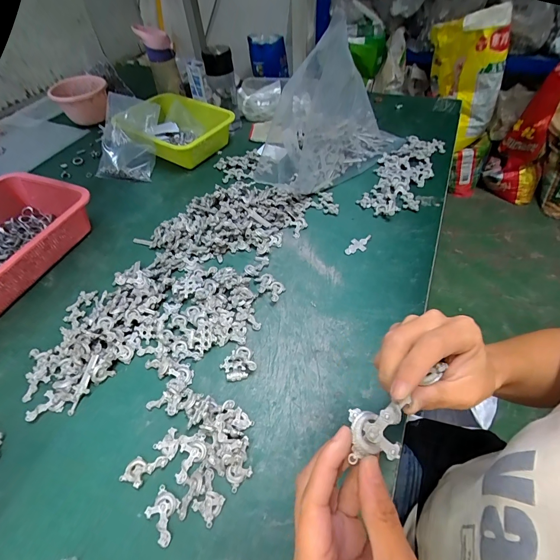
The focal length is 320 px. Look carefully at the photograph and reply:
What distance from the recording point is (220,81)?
79.6cm

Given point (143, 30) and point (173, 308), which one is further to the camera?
point (143, 30)

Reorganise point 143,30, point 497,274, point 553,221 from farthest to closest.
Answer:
point 553,221, point 497,274, point 143,30

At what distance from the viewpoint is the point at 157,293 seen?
507 mm

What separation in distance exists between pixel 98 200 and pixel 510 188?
1958mm

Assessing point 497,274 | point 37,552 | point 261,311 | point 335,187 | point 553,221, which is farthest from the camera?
point 553,221

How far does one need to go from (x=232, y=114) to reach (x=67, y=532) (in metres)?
0.813

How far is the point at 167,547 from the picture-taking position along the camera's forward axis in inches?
12.65

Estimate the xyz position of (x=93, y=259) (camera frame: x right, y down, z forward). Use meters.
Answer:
(-0.346, -0.037, 0.594)

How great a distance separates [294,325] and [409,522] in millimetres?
293

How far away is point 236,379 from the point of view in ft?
1.387

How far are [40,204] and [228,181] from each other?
39.0 cm

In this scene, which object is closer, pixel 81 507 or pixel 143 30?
pixel 81 507

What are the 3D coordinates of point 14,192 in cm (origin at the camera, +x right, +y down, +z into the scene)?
(-54.1, -17.8, 65.1)

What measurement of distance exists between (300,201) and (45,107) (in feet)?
3.144

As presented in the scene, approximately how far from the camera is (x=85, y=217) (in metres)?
0.609

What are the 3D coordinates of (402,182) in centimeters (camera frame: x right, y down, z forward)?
(24.8, -19.6, 64.5)

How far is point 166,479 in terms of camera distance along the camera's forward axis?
14.10 inches

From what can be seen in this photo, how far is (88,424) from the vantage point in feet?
1.322

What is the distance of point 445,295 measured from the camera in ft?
4.833

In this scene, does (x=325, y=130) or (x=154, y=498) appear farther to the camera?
(x=325, y=130)

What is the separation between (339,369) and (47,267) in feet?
1.776

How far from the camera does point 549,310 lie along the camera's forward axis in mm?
1407
